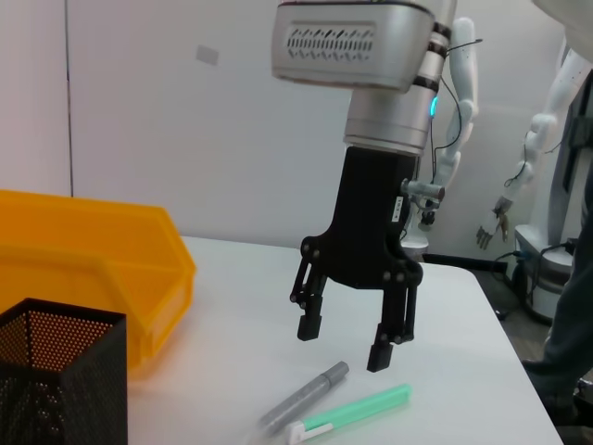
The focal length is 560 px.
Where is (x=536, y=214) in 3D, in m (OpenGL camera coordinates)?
(1.193, 0.050, -2.753)

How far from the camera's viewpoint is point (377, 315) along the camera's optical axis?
2.087ft

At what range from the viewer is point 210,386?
18.95 inches

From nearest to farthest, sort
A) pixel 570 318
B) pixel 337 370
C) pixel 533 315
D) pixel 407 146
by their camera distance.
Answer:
pixel 407 146 → pixel 337 370 → pixel 570 318 → pixel 533 315

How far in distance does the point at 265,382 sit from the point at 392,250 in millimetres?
180

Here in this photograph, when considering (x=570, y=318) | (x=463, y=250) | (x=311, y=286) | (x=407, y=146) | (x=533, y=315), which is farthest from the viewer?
(x=463, y=250)

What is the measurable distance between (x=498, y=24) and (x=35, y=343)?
8.600 feet

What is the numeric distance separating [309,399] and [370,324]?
17.7cm

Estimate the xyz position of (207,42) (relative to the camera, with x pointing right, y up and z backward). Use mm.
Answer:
(-113, 249, -771)

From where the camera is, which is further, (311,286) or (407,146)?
(311,286)

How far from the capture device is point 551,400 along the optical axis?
1.54 m

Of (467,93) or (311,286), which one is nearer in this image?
(311,286)

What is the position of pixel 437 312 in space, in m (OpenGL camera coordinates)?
(0.170, -0.101, -0.653)

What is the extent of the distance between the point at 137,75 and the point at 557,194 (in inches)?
90.30

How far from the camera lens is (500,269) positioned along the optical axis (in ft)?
9.72

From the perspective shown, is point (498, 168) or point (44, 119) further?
point (498, 168)

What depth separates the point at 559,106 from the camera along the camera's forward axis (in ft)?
7.46

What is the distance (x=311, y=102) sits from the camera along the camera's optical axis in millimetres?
784

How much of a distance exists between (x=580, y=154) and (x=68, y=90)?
7.505 ft

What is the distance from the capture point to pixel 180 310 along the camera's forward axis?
531 millimetres

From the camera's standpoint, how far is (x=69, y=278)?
1.426 feet

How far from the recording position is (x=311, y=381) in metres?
0.47

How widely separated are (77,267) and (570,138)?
8.222 feet
